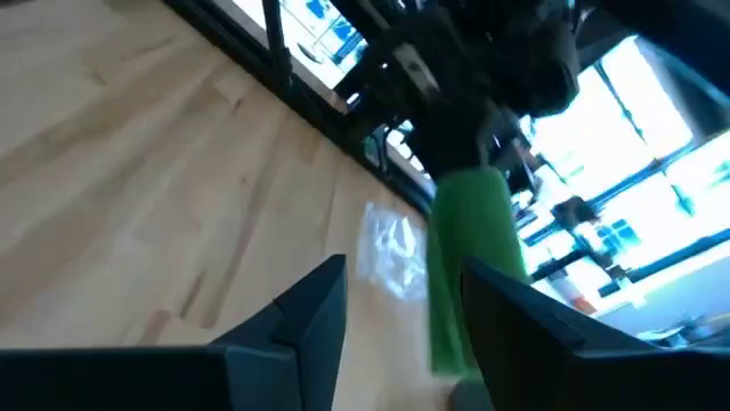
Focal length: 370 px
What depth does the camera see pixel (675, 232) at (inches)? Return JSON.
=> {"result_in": 147.4}
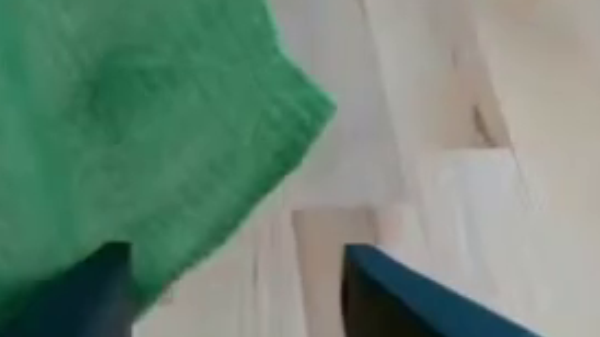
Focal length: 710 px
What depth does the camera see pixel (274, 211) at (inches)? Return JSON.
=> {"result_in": 10.2}
